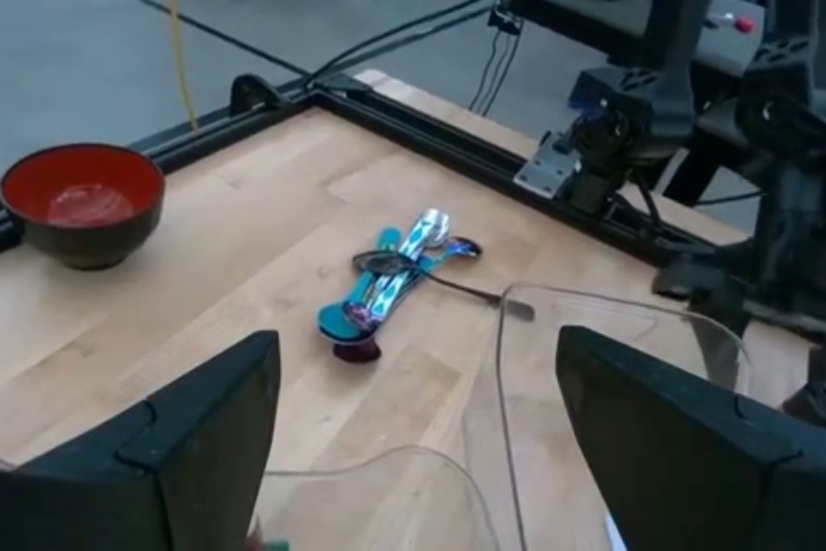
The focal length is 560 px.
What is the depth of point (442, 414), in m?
0.400
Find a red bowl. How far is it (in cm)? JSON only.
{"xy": [82, 190], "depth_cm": 45.1}
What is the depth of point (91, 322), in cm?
40.3
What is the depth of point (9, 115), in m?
2.070
